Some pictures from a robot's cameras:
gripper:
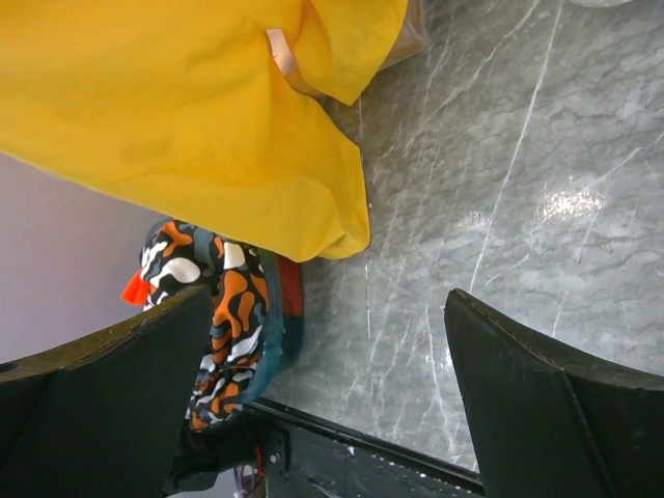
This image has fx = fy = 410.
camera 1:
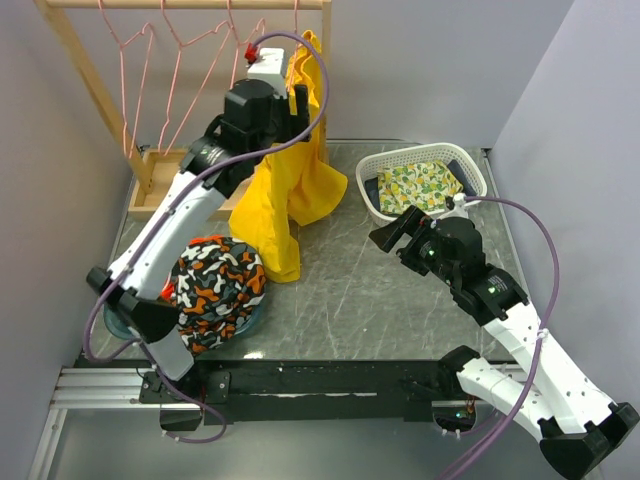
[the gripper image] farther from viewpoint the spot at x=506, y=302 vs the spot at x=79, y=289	The spot at x=79, y=289
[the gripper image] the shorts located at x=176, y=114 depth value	0.343 m
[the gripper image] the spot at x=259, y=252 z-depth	0.455 m
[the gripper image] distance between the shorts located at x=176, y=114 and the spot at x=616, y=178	0.347 m
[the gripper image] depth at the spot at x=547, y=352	0.087 m
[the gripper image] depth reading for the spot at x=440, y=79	0.391 m
